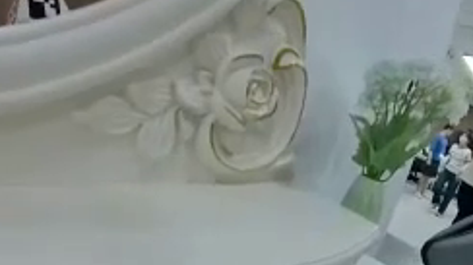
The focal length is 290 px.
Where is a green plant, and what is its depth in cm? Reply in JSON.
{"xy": [408, 101], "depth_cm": 32.1}
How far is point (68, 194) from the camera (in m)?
0.185
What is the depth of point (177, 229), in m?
0.192
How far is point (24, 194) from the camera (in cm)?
16.2
